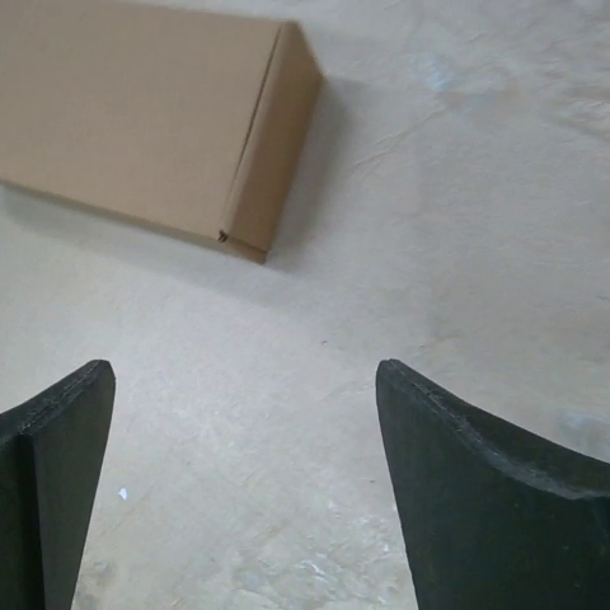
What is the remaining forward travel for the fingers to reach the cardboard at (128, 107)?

142 mm

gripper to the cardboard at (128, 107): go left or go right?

left

